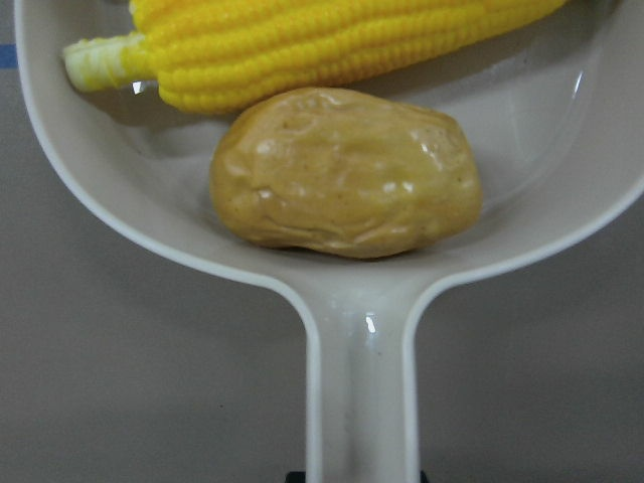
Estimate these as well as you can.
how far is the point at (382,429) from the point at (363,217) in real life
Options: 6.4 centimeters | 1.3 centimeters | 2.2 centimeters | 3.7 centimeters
6.4 centimeters
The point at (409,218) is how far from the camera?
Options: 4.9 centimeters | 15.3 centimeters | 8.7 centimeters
15.3 centimeters
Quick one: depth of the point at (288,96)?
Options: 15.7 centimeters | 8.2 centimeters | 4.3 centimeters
15.7 centimeters
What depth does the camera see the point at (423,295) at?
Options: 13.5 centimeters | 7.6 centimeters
13.5 centimeters
